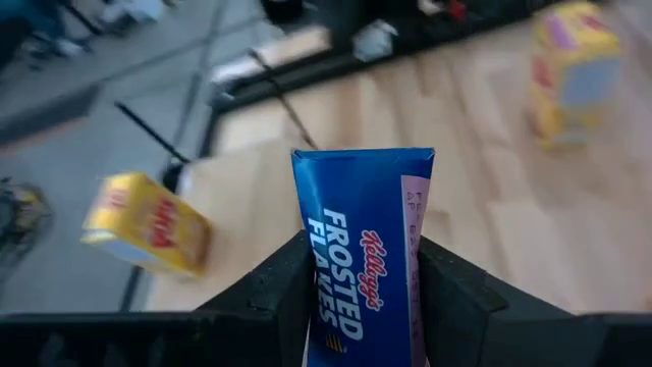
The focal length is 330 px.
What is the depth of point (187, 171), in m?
0.494
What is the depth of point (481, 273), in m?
0.074
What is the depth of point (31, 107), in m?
3.378
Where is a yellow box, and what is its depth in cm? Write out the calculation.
Position in the image: (144, 225)
Edges: (96, 199), (206, 250)
Apparent size = sqrt((206 - 96)**2 + (250 - 199)**2) = 121 px
Real size ~ 12.6 cm
Depth = focal length * real size / apparent size = 330 * 12.6 / 121 = 34.4 cm
